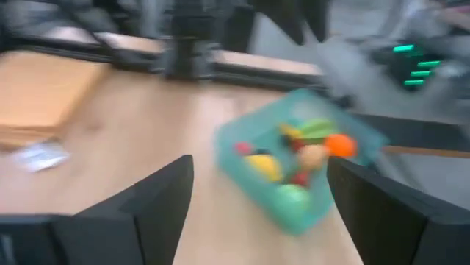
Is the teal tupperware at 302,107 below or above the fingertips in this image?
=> The teal tupperware at 302,107 appears above the fingertips in the image.
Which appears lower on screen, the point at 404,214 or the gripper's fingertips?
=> In the camera image, the point at 404,214 appears lower than the gripper's fingertips.
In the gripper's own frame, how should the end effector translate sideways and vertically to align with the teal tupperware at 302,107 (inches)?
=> Move 5.4 in to the right and 3.2 in down.
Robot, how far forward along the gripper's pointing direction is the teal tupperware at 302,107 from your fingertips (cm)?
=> That'd be 41.0 cm.
